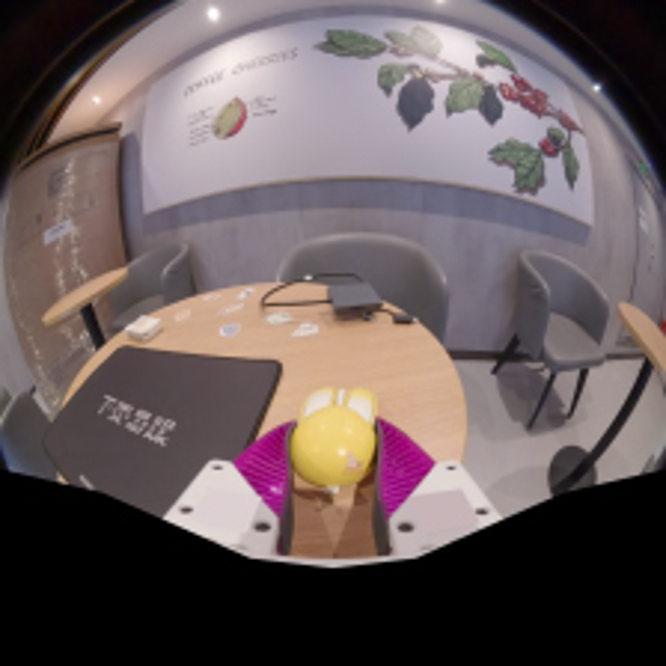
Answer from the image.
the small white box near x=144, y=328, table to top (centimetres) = 1.8
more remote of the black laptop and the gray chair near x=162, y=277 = gray chair
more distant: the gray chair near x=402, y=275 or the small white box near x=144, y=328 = gray chair
